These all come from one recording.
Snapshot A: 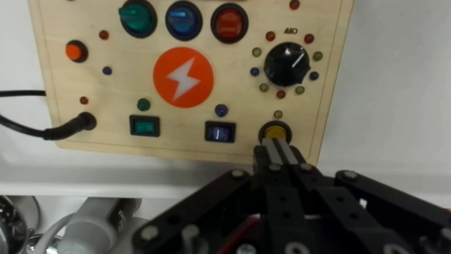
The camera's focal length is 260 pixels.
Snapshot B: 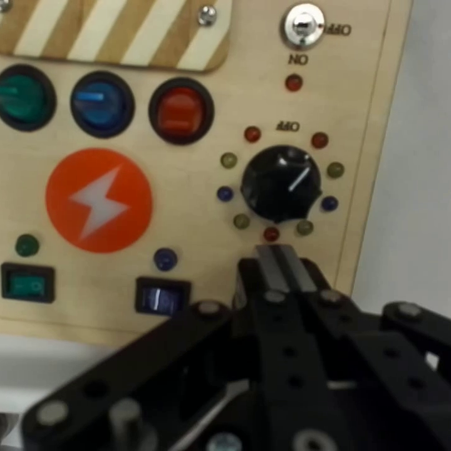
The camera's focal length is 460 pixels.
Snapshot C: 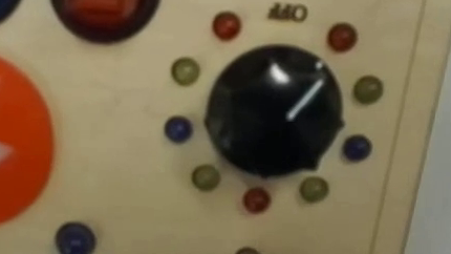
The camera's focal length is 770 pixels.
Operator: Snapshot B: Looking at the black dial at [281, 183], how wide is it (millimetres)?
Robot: 25 mm
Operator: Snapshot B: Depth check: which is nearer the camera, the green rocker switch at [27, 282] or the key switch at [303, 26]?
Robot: the key switch
